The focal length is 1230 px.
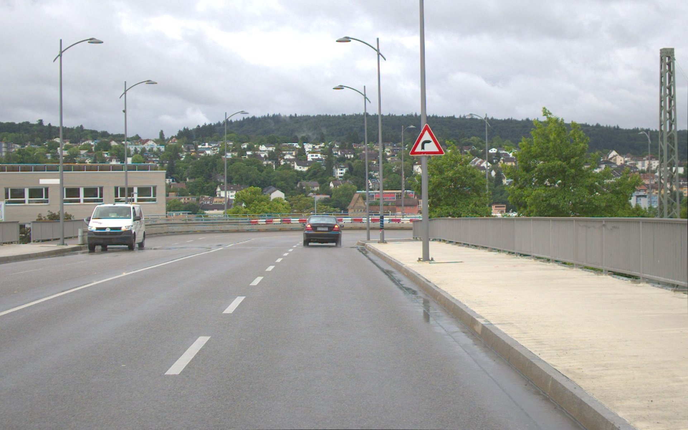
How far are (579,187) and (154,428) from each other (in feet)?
152

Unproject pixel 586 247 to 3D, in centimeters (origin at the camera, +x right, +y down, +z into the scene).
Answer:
(466, 69, 2333)

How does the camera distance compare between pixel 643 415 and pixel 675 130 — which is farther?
pixel 675 130

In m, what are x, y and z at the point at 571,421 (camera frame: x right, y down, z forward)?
(1.58, 1.44, 8.44)

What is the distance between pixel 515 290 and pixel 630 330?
19.5 ft

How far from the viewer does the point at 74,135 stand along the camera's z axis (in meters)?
51.5

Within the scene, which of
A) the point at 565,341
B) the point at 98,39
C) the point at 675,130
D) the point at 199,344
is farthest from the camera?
the point at 98,39

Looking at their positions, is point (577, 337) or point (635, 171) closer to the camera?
point (577, 337)

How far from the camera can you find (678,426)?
7.39m

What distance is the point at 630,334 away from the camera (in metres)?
12.0

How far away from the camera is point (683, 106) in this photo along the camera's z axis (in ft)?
151

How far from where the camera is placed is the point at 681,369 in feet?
31.4

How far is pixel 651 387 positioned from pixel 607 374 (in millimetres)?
626

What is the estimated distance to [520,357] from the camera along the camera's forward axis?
11239 mm

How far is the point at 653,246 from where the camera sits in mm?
18346

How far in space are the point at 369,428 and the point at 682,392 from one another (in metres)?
2.22

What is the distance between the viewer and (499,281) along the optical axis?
20.2m

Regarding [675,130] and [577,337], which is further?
[675,130]

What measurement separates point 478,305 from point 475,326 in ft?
3.12

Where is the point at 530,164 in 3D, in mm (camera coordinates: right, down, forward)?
(8380, -2044, 54516)

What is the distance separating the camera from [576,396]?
867 cm

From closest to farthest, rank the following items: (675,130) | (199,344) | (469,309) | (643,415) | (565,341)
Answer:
(643,415), (565,341), (199,344), (469,309), (675,130)

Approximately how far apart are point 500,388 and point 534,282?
10426mm
